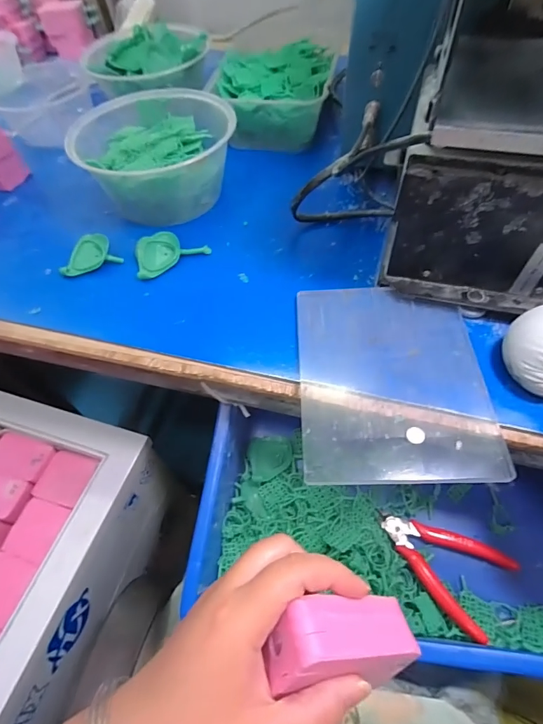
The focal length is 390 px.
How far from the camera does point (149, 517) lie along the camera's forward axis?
20.12 inches

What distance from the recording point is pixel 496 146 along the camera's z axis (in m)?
0.223

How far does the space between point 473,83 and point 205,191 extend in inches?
10.00

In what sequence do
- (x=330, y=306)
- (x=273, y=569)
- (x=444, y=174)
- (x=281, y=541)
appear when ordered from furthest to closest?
(x=330, y=306) → (x=444, y=174) → (x=281, y=541) → (x=273, y=569)

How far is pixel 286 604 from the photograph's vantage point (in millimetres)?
183

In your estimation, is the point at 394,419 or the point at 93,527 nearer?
the point at 394,419

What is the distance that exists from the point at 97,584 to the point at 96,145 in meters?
0.475

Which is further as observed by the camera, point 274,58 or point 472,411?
point 274,58

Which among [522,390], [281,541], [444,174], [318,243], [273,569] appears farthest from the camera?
[318,243]

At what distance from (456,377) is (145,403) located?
2.984 feet

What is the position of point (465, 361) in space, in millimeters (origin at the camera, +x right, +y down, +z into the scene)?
(148, -1, 300)

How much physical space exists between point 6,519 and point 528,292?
561 mm

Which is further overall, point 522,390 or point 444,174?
point 522,390

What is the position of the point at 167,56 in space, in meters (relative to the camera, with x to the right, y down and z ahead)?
(-0.128, -0.376, 0.484)

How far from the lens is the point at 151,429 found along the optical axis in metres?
1.064

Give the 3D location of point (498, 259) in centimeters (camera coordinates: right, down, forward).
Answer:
(17.2, -7.8, 29.9)

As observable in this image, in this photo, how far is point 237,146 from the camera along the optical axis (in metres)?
0.502

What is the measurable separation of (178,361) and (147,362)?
0.084ft

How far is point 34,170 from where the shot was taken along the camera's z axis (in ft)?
1.664

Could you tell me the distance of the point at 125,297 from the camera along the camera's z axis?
37.3 centimetres

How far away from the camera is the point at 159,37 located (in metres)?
0.482

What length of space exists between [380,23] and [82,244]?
33.6cm

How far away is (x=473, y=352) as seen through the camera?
0.302 metres
